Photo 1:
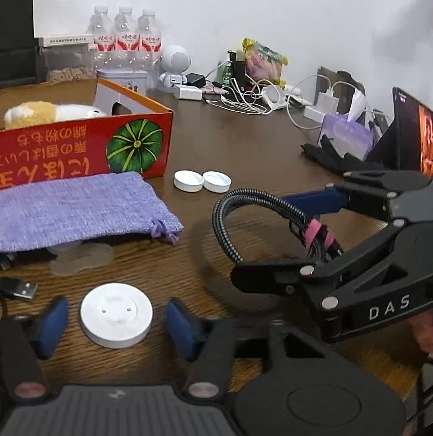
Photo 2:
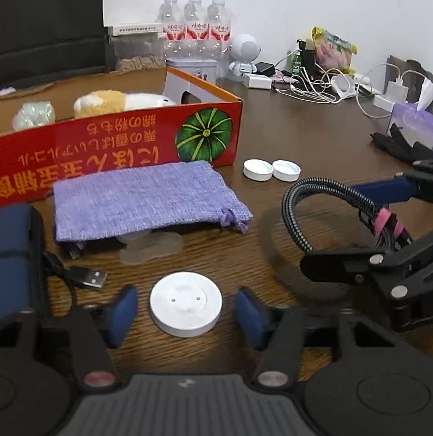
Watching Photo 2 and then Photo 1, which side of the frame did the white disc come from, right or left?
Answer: right
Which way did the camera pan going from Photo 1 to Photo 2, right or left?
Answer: left
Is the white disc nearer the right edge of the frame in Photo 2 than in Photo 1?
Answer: yes
